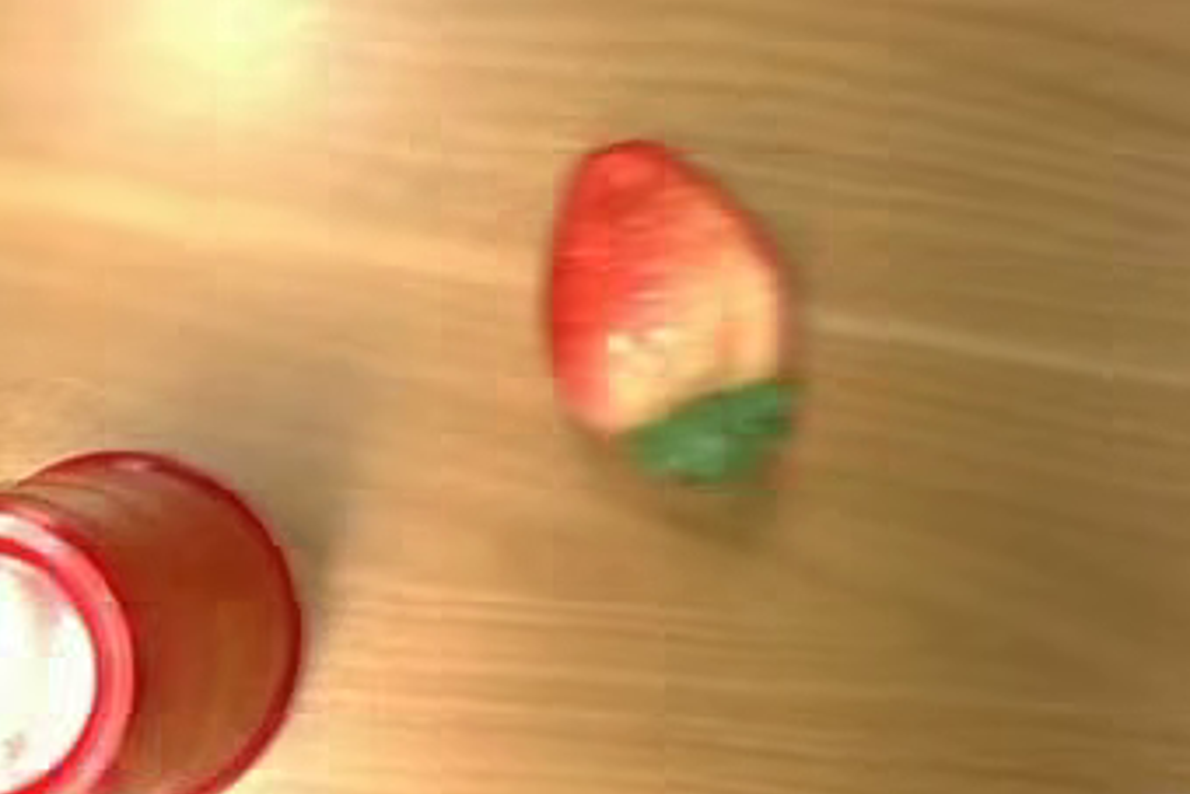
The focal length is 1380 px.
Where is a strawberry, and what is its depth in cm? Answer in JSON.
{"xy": [670, 313], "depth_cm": 30.9}
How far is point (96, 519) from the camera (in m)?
0.264
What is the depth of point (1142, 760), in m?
0.350
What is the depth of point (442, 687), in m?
0.354
